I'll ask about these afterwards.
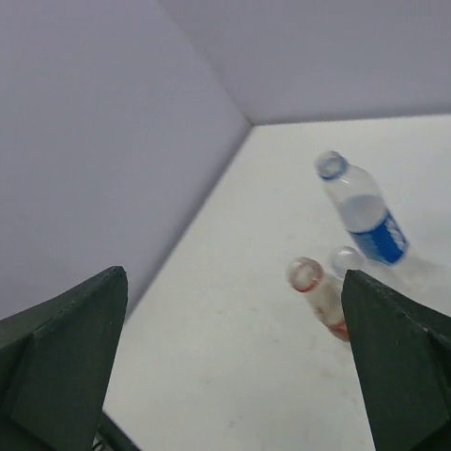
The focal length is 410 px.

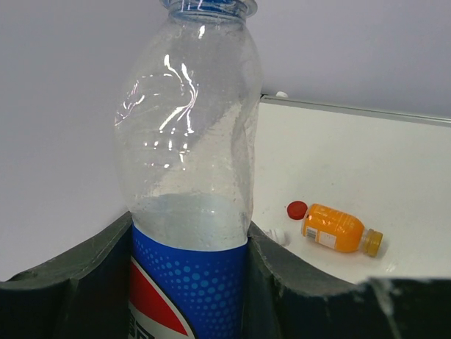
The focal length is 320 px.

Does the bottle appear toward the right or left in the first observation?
right
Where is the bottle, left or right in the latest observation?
right
